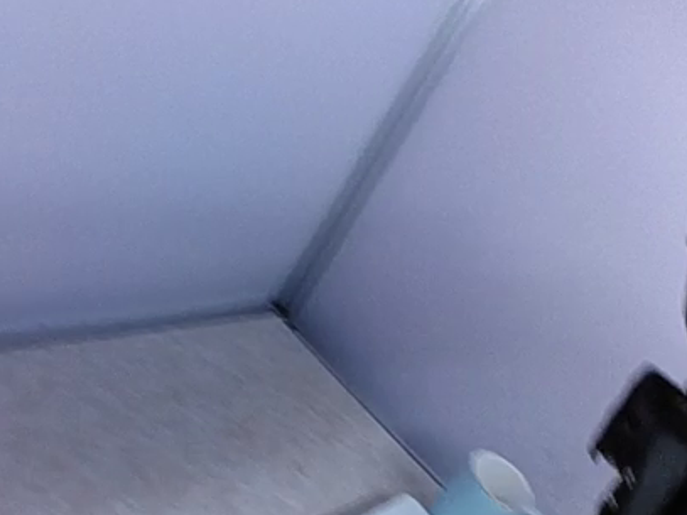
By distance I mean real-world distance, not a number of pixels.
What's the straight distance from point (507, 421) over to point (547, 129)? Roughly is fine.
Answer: 38 cm
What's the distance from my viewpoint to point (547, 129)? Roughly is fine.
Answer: 72 cm
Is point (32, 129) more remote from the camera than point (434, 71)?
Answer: nope
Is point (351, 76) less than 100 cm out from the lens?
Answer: yep
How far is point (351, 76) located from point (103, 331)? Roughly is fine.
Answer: 42 cm
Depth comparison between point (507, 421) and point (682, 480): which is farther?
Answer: point (507, 421)
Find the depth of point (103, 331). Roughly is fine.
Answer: 63 cm
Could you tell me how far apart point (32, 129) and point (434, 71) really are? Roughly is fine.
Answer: 53 cm
